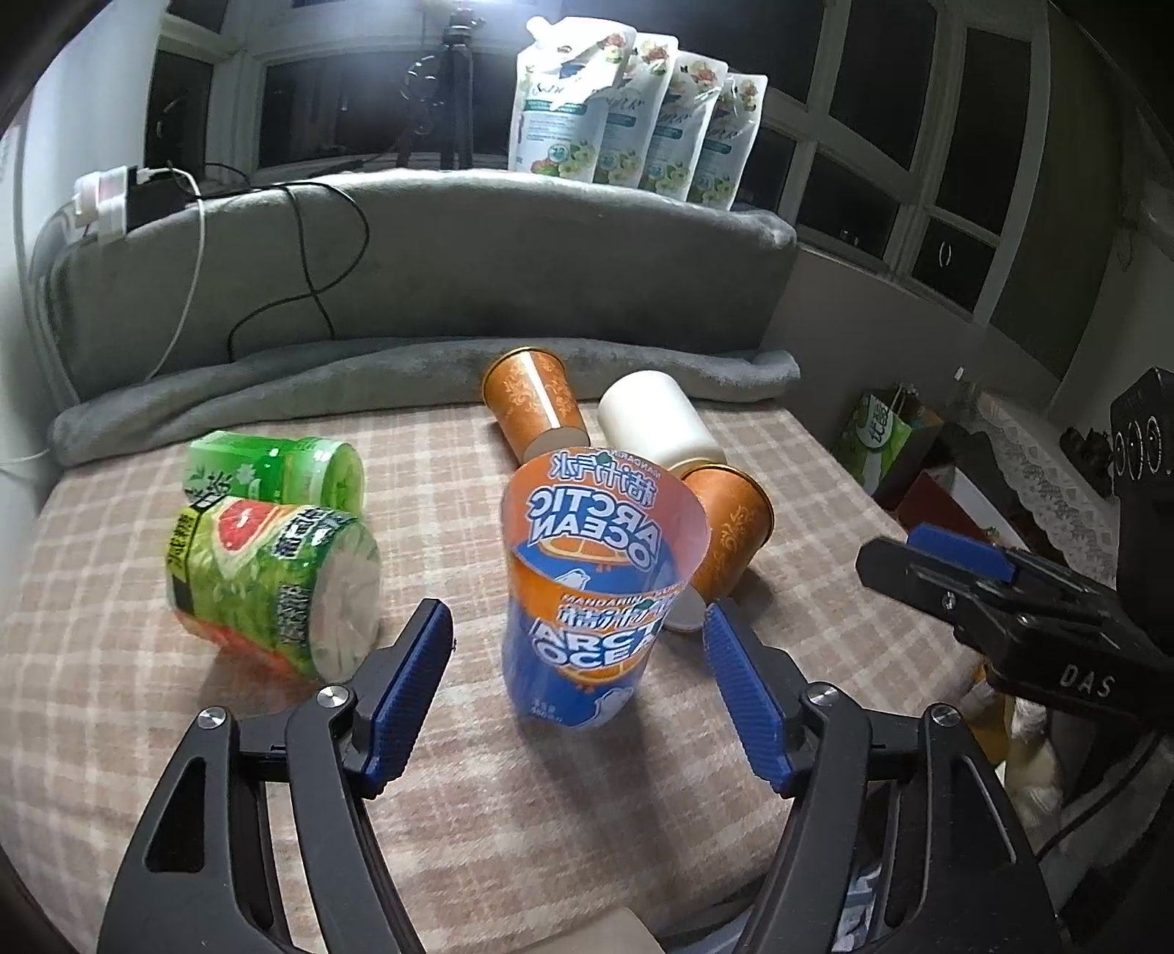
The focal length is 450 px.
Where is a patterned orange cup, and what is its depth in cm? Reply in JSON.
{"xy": [527, 395], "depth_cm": 31.3}
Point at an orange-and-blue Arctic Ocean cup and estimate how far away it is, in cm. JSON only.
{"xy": [605, 534], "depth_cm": 13.2}
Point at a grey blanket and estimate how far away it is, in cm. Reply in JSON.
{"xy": [376, 372], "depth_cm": 34.0}
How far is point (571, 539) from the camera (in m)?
0.130
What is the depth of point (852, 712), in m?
0.065
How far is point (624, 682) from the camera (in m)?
0.158
